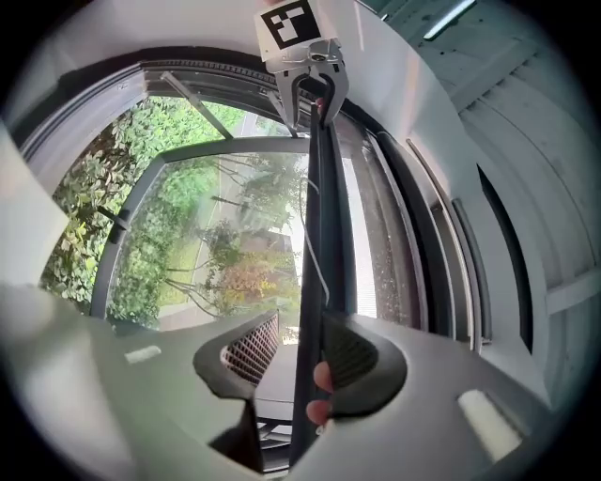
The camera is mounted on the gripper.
Operator: I need to know: is the spot at pixel x=397, y=262 nearer the camera than the bar at x=318, y=216 is?
Robot: no
Operator: i need the depth for the spot at pixel x=329, y=222
In m, please.
Robot: 0.122
Operator: Is the spot at pixel x=329, y=253 nearer to the point the photo was taken from than the spot at pixel x=401, y=292?
Robot: yes
